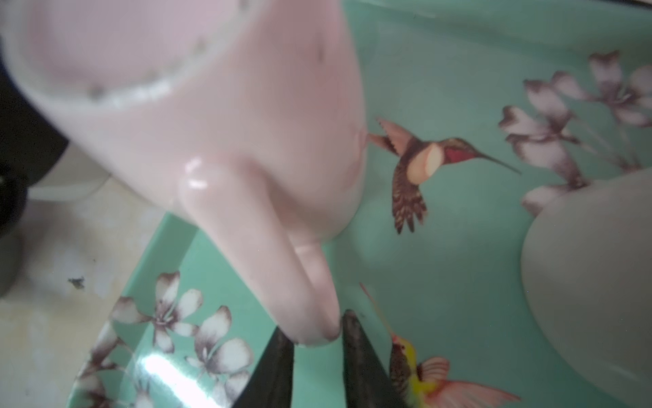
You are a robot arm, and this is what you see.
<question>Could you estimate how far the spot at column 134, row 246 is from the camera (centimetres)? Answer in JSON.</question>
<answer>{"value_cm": 14.5}</answer>
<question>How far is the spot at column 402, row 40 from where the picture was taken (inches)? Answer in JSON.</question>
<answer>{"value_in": 5.8}</answer>
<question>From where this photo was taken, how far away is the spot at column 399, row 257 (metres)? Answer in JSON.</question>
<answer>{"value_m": 0.115}</answer>
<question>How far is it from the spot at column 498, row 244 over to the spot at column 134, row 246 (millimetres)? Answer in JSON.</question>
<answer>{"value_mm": 206}</answer>
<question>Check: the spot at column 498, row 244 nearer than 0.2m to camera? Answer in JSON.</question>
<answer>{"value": true}</answer>
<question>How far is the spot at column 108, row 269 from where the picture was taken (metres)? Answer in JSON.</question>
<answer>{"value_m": 0.144}</answer>
